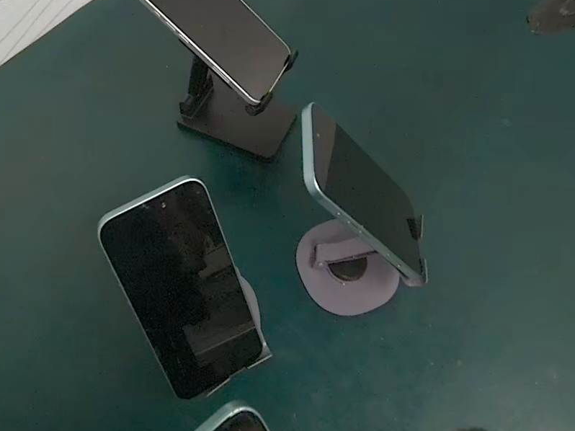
Input: Is the propped phone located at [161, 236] narrow enough for the robot's fingers, which open to 3.4 cm? Answer yes or no.
Output: no
Input: Tell me if the black stand located at [214, 114] is up or down from the propped phone in this photo.
Output: up
Input: Would you say the black stand located at [214, 114] is farther from the viewer than the propped phone, or closer to the viewer?
Output: farther
